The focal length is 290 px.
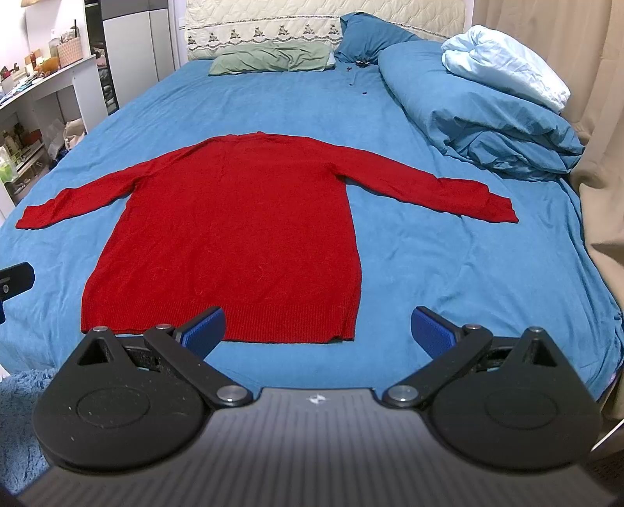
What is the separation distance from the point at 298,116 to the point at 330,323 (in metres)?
0.75

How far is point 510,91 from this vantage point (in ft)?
2.05

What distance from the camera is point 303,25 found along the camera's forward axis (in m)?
1.41

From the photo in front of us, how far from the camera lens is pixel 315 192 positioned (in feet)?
1.84

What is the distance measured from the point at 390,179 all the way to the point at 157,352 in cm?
60.6

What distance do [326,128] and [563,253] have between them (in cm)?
73.5

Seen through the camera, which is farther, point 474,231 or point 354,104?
point 354,104

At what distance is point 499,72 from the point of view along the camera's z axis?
605 millimetres

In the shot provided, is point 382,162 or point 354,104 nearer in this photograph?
point 382,162

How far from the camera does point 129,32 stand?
1079mm

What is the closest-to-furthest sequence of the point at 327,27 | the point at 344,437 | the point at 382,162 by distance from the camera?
1. the point at 344,437
2. the point at 382,162
3. the point at 327,27

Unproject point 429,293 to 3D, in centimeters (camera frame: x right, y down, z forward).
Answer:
(16.9, 7.1, 41.7)

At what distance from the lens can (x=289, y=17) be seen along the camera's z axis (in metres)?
1.38

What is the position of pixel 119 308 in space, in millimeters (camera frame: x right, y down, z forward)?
(-306, 95, 363)

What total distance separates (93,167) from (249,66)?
97.0 centimetres

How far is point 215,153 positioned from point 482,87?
2.534 ft

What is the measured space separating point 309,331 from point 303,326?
0.035 ft

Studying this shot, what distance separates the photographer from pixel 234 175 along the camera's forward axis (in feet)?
2.00

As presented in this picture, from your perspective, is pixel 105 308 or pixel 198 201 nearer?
pixel 105 308

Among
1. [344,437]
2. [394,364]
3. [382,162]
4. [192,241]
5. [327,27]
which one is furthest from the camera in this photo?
[327,27]

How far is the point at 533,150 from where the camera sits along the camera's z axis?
2.114ft

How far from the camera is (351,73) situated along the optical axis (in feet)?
4.41

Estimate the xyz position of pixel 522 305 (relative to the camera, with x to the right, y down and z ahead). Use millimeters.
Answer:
(340, 98, 393)
